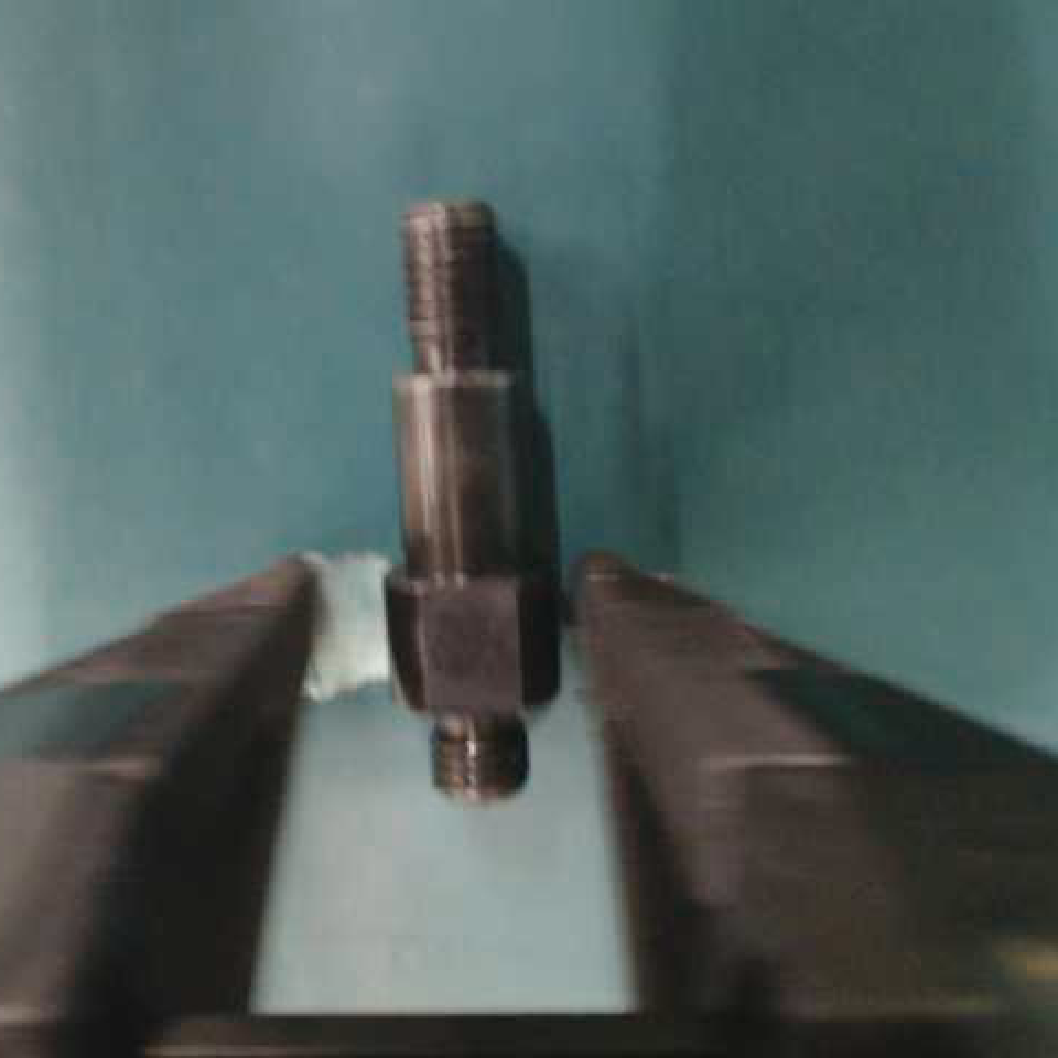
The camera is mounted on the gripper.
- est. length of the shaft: 0.066 metres
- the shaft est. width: 0.018 metres
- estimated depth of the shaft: 0.168 metres
